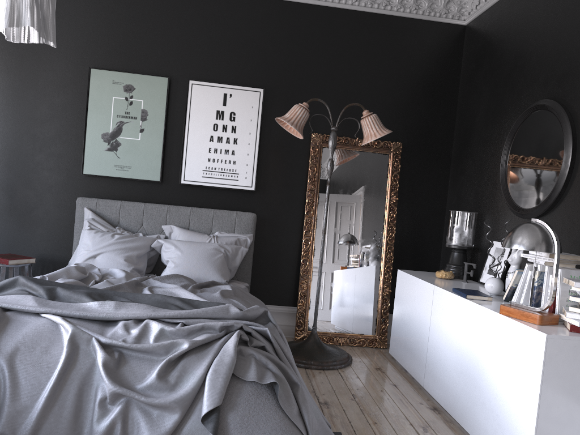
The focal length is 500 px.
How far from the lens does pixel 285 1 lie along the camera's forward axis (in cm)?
521

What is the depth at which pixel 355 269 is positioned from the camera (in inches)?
209

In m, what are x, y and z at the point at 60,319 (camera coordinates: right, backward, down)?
(-1.21, -2.66, 0.48)

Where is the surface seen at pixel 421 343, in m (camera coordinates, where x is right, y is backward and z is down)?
(1.10, -4.19, 0.97)

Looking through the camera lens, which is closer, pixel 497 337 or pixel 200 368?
pixel 200 368

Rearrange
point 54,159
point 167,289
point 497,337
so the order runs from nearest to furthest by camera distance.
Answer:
point 497,337 → point 167,289 → point 54,159

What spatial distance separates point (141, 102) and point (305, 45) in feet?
5.89

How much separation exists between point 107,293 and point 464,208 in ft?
11.5

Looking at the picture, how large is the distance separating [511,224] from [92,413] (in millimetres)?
3438

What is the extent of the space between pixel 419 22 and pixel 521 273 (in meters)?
3.20

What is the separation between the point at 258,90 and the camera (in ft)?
17.0

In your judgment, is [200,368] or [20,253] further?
[20,253]

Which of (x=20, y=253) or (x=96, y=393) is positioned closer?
(x=96, y=393)

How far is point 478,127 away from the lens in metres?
4.92

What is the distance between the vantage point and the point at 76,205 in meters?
4.98

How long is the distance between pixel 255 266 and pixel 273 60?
216 cm

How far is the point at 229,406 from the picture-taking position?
2.51m

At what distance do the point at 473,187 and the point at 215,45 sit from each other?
297 cm

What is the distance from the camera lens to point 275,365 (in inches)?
111

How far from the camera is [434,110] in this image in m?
5.45

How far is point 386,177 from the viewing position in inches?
212

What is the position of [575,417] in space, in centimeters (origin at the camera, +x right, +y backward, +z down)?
(149, -261, 99)

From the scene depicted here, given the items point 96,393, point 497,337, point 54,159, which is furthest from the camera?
point 54,159
